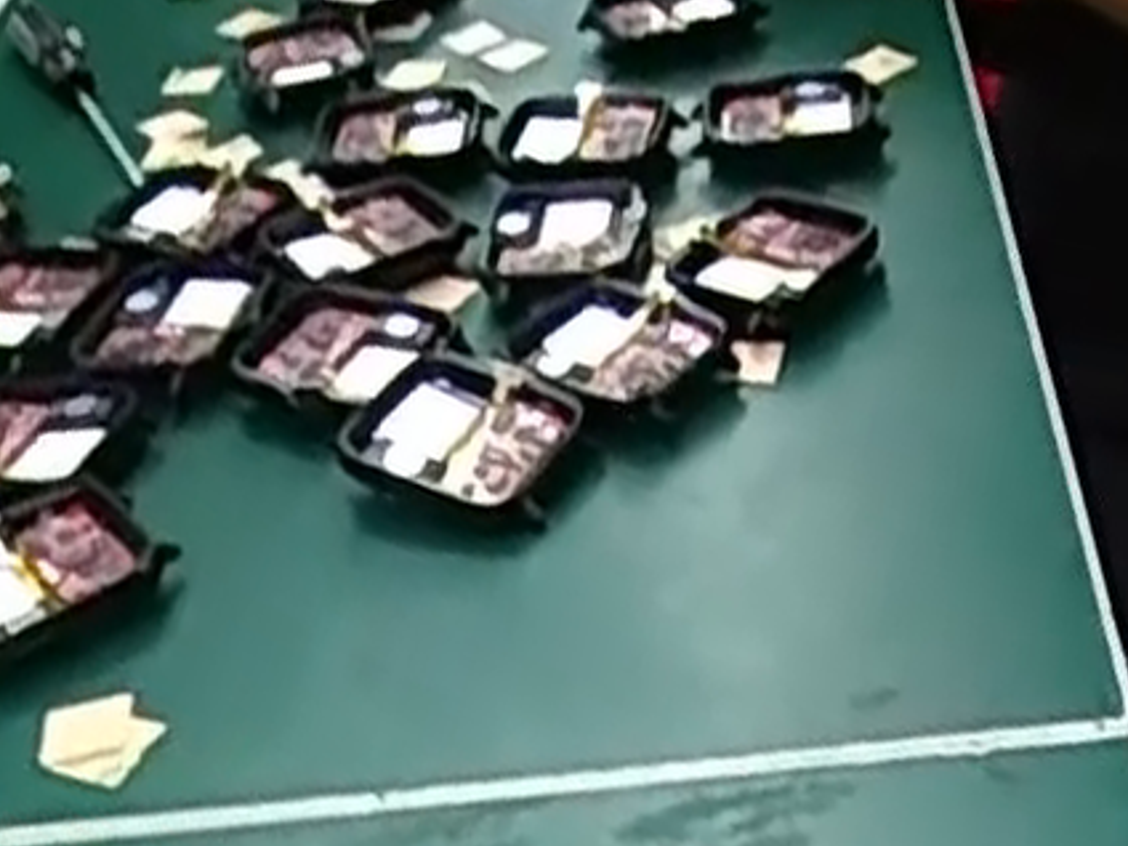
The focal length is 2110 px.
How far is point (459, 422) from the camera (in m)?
0.426
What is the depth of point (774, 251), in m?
0.477
